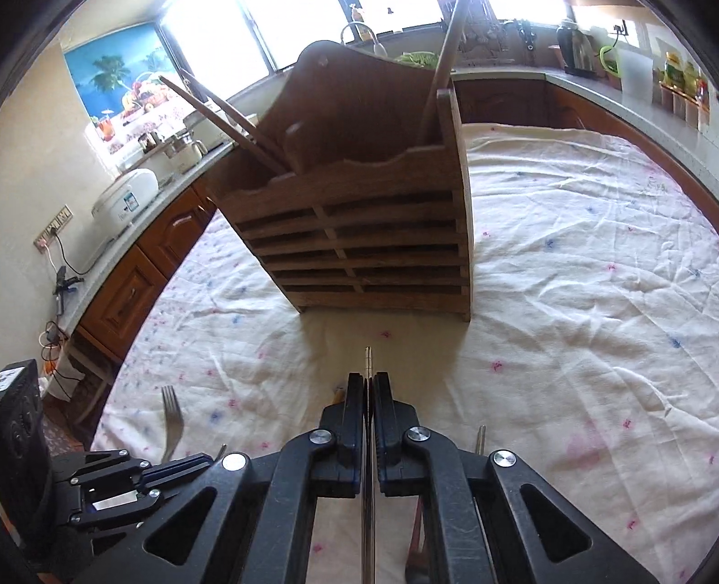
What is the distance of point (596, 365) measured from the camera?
120mm

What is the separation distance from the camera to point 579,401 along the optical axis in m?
0.112

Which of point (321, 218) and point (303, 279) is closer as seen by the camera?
point (321, 218)

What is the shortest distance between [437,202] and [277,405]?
16.2cm

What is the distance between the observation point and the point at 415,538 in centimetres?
9.6

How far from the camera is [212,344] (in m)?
0.244

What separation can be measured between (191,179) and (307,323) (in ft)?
3.736

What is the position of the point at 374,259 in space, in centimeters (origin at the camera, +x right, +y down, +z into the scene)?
(0.8, -1.8, 16.0)

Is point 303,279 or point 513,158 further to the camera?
point 513,158

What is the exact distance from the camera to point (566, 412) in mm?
112

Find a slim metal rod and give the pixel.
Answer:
[368,360]

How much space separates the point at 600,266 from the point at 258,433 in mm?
286

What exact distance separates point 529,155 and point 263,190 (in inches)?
13.00

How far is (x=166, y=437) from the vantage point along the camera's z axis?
0.609 ft

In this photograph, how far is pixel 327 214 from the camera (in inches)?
5.67

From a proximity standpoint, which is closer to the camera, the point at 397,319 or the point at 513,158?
the point at 397,319

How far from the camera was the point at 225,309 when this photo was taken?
0.272 m

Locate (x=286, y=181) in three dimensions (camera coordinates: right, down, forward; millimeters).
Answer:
(-37, -57, 132)
